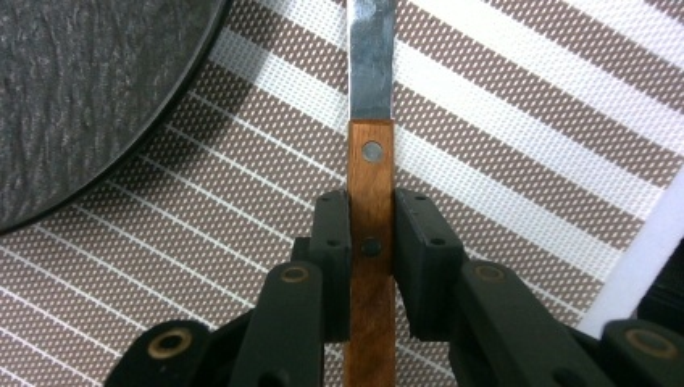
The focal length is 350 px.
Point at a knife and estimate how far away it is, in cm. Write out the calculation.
Pixel: (371, 224)
Edge pixels: (349, 193), (392, 193)
Size in the image = 392 - 349 = 43 px
Actual size ~ 1.2 cm
Distance from the camera = focal length * actual size / size in the image = 350 * 1.2 / 43 = 9.8 cm
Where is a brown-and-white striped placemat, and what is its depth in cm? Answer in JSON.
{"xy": [517, 137], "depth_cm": 11.3}
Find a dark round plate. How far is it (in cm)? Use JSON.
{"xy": [89, 89], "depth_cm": 10.3}
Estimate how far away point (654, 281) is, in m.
0.115
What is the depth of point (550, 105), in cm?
11.1
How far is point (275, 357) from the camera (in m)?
0.047
